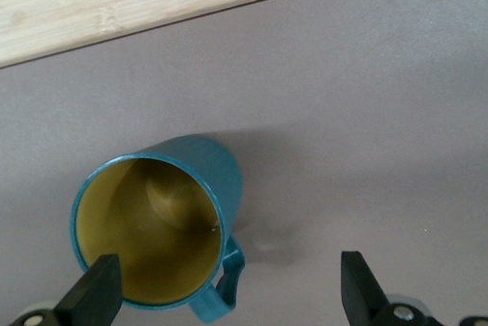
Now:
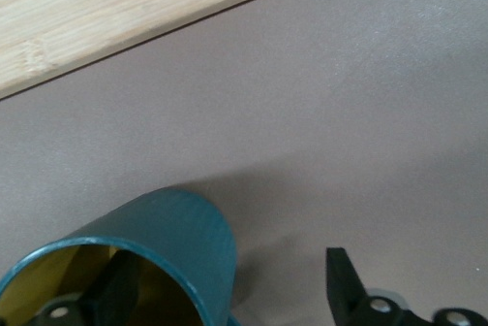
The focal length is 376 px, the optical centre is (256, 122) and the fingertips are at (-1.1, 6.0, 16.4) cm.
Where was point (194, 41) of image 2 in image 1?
[231, 22]
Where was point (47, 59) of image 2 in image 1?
[117, 23]
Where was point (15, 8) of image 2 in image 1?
out of view
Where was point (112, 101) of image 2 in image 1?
[161, 61]
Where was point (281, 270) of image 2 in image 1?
[274, 210]
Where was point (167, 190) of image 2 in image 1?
[195, 136]
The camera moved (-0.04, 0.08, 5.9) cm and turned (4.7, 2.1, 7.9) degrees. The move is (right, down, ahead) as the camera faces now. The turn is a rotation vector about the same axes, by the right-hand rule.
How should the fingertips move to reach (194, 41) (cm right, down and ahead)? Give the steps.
In image 1: (231, 22)
Lens distortion: small
Corrected for the turn = (231, 22) rotated by (-4.7, -2.1, -7.9) degrees = (206, 59)
Disparity in y = 59 - 41 = 18 px
Pixels from centre = 59 - 122 = -63 px
Depth = (focal length × move down - pixels from centre × move ahead) / disparity = (376 × 0.08 - (-63) × 5.9) / 18 = (30.08 - (-371.7)) / 18 = 401.78 / 18 = 22.3 cm
Right of the camera = (x - centre x) × depth / focal length = (194 - 256) × 22.3 / 376 = -3.7 cm
Down from the camera = (y - centre y) × depth / focal length = (41 - 122) × 22.3 / 376 = -4.8 cm
From the fingertips = (right, down, depth) - fingertips = (-3.7, -4.8, 22.3) - (-1.1, 6.0, 16.4) = (-2.6, -10.8, 5.9) cm
Between the fingers? no
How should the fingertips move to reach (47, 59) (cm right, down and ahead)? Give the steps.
In image 1: (117, 23)
Lens distortion: small
Corrected for the turn = (117, 23) rotated by (-4.7, -2.1, -7.9) degrees = (93, 75)
Disparity in x = 93 - 47 = 46 px
Pixels from centre = 93 - 256 = -163 px
Depth = (focal length × move right - pixels from centre × move ahead) / disparity = (376 × (-0.04) - (-163) × 5.9) / 46 = (-15.04 - (-961.7)) / 46 = 946.66 / 46 = 20.6 cm
Right of the camera = (x - centre x) × depth / focal length = (47 - 256) × 20.6 / 376 = -11.5 cm
Down from the camera = (y - centre y) × depth / focal length = (59 - 122) × 20.6 / 376 = -3.5 cm
From the fingertips = (right, down, depth) - fingertips = (-11.5, -3.5, 20.6) - (-1.1, 6.0, 16.4) = (-10.4, -9.5, 4.2) cm
Between the fingers? no
